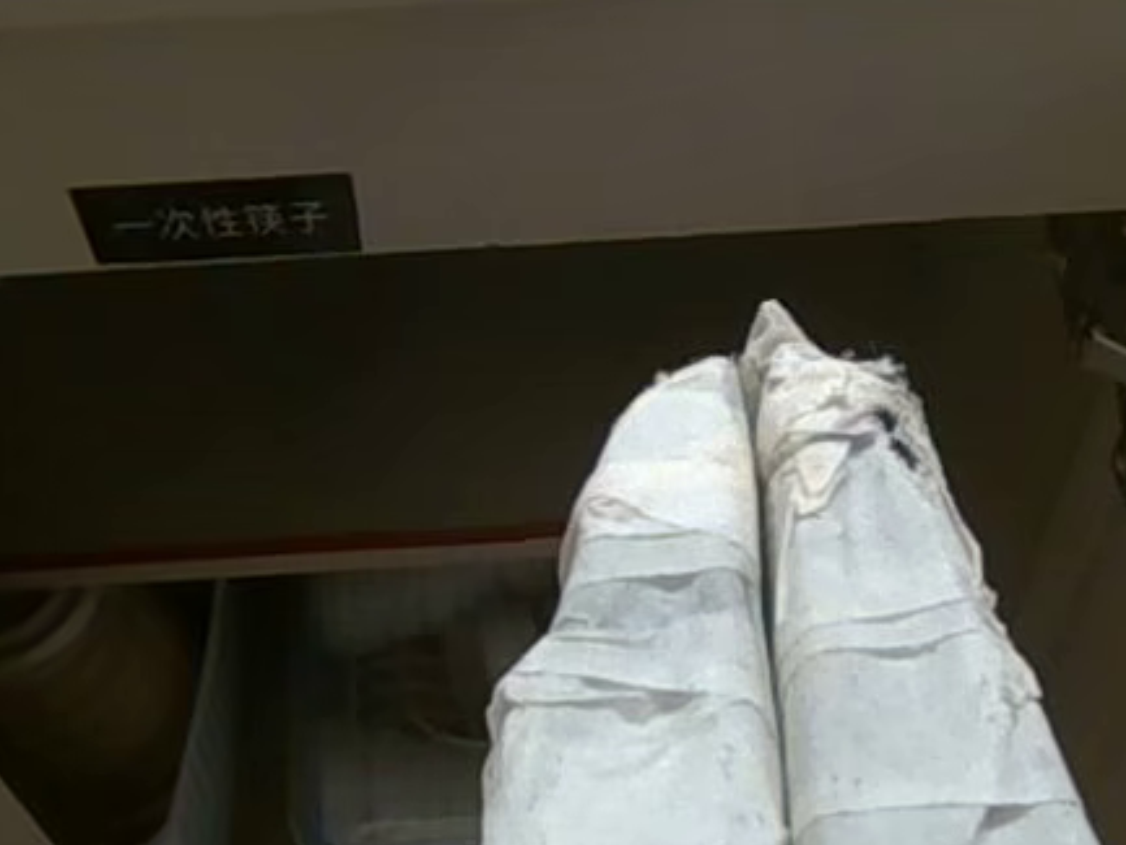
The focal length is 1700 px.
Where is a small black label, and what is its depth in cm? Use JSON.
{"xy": [222, 222], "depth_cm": 42.2}
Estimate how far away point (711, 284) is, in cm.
83.6
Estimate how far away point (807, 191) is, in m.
0.42
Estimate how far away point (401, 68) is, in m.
0.38
